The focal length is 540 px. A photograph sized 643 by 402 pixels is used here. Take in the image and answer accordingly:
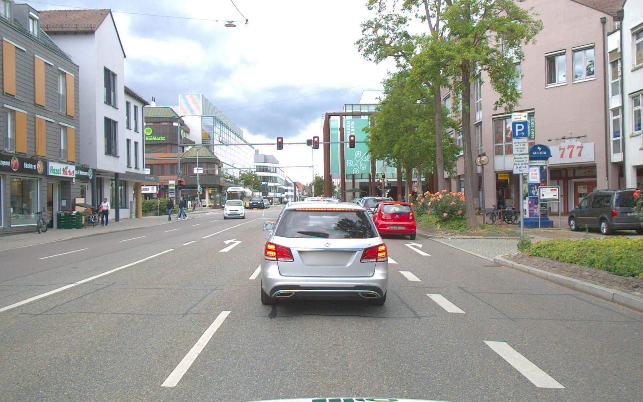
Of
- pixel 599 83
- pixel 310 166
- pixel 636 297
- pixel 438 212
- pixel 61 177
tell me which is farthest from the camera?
pixel 310 166

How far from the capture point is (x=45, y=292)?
863cm

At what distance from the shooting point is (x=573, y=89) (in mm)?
36048

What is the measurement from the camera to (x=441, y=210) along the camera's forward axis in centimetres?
2566

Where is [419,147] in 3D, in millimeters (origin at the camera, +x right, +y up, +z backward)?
(5465, 2824, -31976)

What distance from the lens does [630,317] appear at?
24.1ft

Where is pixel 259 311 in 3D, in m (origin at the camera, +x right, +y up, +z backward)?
(-0.92, -1.47, -7.36)

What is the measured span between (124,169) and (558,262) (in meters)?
33.5

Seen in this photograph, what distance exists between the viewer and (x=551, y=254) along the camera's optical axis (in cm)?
1244

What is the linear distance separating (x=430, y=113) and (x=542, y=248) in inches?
926

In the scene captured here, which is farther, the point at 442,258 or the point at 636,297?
the point at 442,258

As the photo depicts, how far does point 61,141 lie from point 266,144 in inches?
749

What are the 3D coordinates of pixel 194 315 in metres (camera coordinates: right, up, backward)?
(-1.75, -1.47, -7.12)

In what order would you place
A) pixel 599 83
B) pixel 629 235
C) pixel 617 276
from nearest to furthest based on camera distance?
pixel 617 276 → pixel 629 235 → pixel 599 83

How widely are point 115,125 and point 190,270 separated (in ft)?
97.0

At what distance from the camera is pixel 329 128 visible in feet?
249

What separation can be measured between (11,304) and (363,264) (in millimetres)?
4976

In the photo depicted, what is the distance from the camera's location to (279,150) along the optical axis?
4569cm

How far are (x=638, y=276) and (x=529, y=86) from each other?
32004mm

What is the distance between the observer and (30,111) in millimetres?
25847

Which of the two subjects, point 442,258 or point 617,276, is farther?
point 442,258

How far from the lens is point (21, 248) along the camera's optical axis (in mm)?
18833
